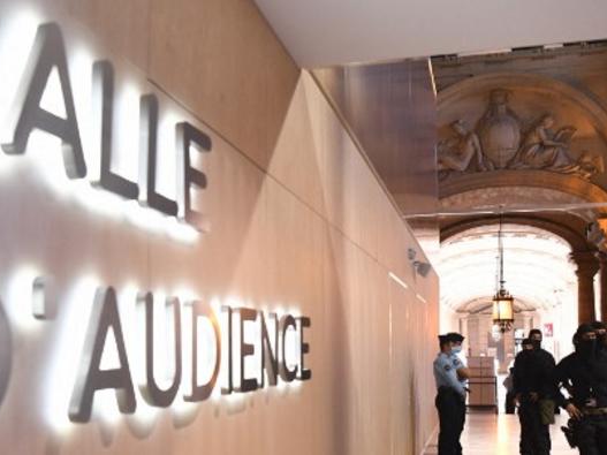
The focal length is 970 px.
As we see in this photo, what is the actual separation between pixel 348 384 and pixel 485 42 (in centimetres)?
250

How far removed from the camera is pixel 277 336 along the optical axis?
3850 millimetres

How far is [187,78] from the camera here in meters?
2.91

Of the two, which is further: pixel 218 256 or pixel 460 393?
pixel 460 393

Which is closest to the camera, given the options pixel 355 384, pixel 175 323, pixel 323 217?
pixel 175 323

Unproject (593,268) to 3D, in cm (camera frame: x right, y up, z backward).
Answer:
(823, -118, -2766)

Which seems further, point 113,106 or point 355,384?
point 355,384

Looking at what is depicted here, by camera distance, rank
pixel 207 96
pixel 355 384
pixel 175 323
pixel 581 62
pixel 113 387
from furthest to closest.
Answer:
pixel 581 62 → pixel 355 384 → pixel 207 96 → pixel 175 323 → pixel 113 387

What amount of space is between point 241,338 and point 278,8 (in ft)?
4.62

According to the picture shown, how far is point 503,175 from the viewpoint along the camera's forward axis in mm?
22945

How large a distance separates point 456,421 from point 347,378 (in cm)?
465

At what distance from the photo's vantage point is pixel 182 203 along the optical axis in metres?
2.74

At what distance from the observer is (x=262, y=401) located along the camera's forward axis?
12.0ft

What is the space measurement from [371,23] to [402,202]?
25.0 ft

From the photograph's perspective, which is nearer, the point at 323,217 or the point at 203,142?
the point at 203,142

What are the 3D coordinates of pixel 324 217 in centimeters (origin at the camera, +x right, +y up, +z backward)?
(11, 6, -534)

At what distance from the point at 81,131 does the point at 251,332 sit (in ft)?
4.98

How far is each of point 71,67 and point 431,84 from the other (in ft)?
45.5

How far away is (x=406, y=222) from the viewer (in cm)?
1209

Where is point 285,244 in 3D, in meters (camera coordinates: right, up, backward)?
(-0.08, -0.08, -4.22)

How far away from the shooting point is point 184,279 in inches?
110

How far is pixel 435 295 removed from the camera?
19.0 metres

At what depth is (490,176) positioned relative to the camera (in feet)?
75.2
